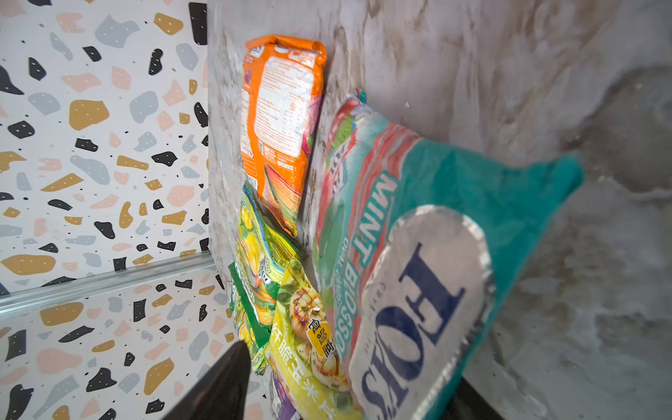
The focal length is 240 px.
[request] From the viewpoint of this shot, is the spot at 214,382 under 0.04 meters away?
[reply] No.
[request] How far does the camera sit from the spot at 260,288?
[reply] Roughly 0.270 meters.
[request] Which of the spot at 599,314 and the spot at 97,290 is at the greater distance from the camera?
[reply] The spot at 97,290.
[request] How far is the spot at 164,333 from where the picture was taken?
[reply] Roughly 0.539 meters.
